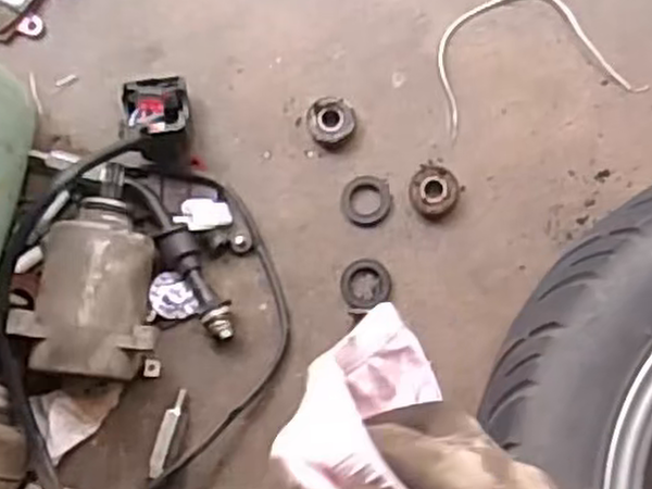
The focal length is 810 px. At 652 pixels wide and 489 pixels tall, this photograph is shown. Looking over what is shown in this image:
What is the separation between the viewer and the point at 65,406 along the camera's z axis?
0.504 m

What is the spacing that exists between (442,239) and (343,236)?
0.207 ft

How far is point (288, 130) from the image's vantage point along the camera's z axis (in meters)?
0.544

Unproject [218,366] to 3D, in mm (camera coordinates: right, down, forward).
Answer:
(-65, 78, 511)

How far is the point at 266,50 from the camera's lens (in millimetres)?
561

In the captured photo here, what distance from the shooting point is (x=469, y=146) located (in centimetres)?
52.1

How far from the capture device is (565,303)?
1.293ft

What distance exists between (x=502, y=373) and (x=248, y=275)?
0.619 ft

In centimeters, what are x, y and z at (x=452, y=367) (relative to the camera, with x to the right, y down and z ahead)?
(7.9, 7.7, 49.0)

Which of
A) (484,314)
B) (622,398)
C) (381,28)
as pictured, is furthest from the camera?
(381,28)

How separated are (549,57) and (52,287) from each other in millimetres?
341

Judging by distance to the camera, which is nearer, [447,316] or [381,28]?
[447,316]

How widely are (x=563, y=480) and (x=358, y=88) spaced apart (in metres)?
0.290

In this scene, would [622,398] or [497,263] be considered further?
[497,263]

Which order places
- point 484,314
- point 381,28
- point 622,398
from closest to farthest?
point 622,398 → point 484,314 → point 381,28

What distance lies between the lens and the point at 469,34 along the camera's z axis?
539 mm

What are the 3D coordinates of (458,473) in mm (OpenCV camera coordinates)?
(47, 81, 275)

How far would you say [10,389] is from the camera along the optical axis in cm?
47.8

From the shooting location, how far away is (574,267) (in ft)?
1.354

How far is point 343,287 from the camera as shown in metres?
0.510

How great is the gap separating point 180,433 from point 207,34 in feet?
0.875

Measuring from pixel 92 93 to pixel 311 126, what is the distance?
6.10 inches

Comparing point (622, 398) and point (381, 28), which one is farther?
point (381, 28)
